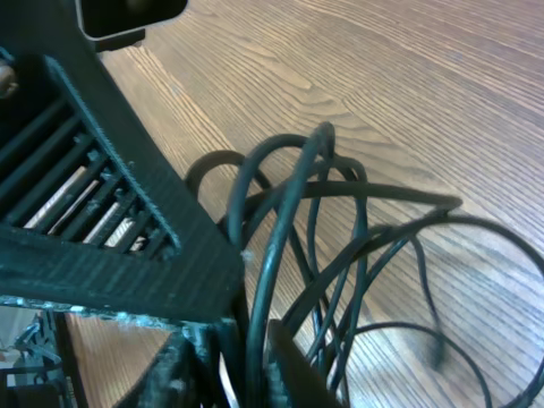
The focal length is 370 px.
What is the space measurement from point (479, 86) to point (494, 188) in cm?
10.4

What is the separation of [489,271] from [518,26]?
235 millimetres

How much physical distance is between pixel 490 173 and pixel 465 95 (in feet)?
0.275

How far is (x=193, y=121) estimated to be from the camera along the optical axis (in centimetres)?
54.1

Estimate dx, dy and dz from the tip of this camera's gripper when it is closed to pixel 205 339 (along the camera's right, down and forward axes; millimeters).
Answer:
(-6, -6, -18)

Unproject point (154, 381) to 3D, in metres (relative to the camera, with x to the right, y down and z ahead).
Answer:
(-0.020, 0.031, 0.062)

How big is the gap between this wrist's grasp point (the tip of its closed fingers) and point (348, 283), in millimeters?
274

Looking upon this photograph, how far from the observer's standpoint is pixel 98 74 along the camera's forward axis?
7.6 centimetres

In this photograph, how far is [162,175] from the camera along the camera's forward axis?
0.079 m

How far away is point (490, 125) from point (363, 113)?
12.0 centimetres

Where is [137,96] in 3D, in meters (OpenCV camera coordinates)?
(-0.241, -0.192, 0.637)

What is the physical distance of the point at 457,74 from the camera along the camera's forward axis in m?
0.375

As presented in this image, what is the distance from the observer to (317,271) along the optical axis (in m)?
0.371

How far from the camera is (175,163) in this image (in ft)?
1.739

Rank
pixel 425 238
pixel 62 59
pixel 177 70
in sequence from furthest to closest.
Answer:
pixel 177 70 → pixel 425 238 → pixel 62 59

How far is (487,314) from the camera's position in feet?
0.981

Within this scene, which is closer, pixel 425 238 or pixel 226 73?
pixel 425 238

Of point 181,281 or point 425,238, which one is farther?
point 425,238

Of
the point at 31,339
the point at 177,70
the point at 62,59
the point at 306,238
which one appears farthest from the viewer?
the point at 177,70

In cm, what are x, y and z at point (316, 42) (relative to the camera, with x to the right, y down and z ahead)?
(5.6, -20.7, 47.6)

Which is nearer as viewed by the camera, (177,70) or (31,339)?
(31,339)

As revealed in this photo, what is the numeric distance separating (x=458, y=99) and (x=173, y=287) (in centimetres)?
37.3

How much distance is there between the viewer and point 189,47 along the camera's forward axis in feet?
1.998

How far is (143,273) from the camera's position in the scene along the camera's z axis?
0.230 ft

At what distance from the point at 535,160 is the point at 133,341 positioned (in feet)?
1.541

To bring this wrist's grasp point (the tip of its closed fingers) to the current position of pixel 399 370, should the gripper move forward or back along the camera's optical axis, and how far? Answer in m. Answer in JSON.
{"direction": "forward", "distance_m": 0.220}

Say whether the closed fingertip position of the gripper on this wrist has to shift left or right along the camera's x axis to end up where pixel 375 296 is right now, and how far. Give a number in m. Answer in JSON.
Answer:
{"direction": "right", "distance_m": 0.101}
